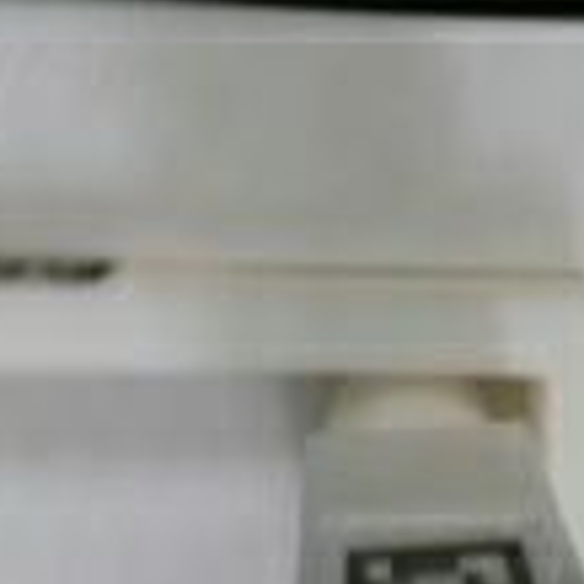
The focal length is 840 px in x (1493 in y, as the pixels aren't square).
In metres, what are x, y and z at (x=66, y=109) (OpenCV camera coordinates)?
(-0.030, -0.014, 0.120)

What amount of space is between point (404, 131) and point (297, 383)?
40 mm

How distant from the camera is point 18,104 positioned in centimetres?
12.1

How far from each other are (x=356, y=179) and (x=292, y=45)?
13 millimetres

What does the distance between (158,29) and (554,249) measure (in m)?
0.057

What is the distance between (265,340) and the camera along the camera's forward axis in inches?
4.73

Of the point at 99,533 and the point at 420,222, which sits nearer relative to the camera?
the point at 420,222

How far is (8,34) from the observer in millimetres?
120

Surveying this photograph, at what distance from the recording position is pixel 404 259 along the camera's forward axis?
11.7cm

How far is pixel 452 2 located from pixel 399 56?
0.030 m

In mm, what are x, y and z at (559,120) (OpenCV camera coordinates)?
(37, -13, 113)

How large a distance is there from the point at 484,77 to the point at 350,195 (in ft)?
0.067

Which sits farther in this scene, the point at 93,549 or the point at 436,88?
the point at 93,549

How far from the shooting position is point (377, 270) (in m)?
0.118

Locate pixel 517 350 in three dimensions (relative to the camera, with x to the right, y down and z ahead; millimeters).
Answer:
(31, 5, 116)

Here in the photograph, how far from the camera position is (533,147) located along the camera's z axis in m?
0.113

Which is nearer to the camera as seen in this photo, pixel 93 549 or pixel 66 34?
pixel 66 34

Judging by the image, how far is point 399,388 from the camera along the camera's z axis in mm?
120

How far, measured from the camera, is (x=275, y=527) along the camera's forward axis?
0.485 ft

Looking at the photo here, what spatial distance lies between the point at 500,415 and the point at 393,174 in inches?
1.04

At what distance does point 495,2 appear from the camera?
0.457ft
